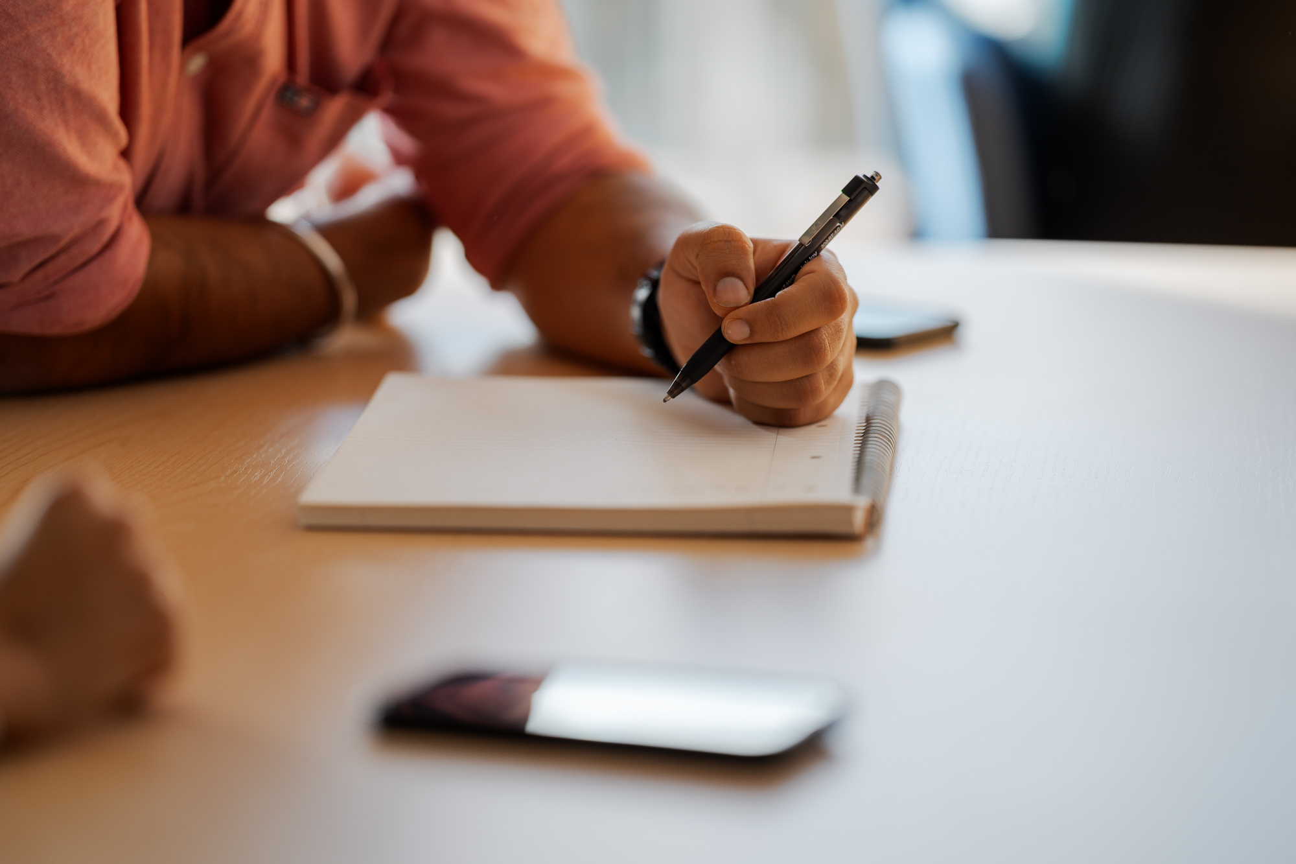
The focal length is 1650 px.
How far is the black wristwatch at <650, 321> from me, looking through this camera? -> 73.8 cm
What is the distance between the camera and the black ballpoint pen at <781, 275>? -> 65.4 cm
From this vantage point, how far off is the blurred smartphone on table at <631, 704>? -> 45.6 cm
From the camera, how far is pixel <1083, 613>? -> 51.1 cm
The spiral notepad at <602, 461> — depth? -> 61.6 cm
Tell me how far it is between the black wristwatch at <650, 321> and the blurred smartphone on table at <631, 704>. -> 30.8 cm
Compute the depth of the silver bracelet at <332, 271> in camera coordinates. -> 86.4 cm
